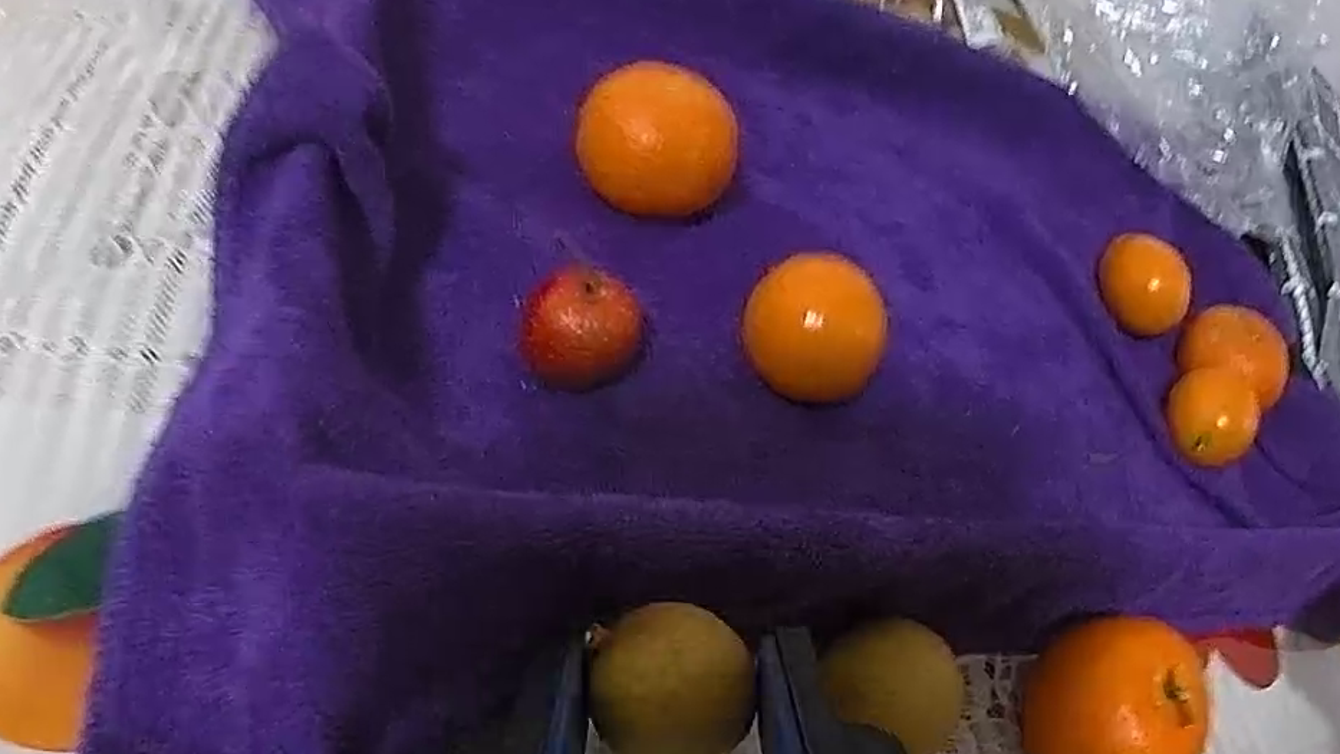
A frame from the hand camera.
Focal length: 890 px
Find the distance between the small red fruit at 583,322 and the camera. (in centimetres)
17
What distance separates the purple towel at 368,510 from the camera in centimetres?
11
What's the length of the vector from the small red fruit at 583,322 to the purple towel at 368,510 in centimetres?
7
